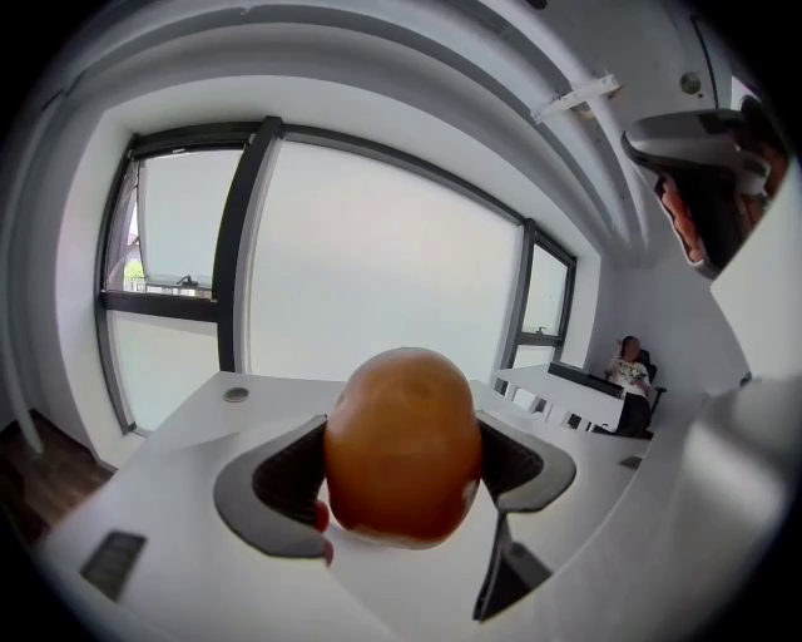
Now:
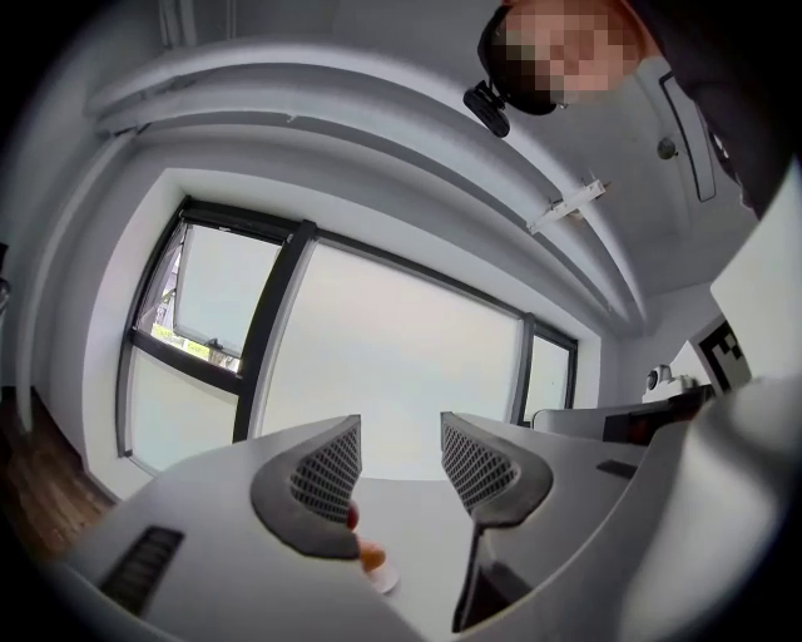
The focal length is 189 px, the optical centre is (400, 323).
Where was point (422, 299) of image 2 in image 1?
[412, 195]
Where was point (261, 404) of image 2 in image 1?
[243, 329]
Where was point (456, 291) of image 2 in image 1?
[450, 188]
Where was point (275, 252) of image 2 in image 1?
[235, 159]
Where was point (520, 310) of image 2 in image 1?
[520, 214]
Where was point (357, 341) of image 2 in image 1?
[341, 244]
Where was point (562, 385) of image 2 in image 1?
[557, 302]
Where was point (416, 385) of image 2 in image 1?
[411, 291]
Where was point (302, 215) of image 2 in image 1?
[264, 111]
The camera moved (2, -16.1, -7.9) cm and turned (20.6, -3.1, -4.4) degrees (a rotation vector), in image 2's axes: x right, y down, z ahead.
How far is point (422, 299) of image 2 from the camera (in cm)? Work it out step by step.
Same point in image 1: (412, 195)
Lens distortion: too large to triangulate
Estimated depth: about 111.9 cm
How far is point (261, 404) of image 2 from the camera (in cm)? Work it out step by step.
Same point in image 1: (243, 329)
Lens distortion: too large to triangulate
Estimated depth: about 73.5 cm
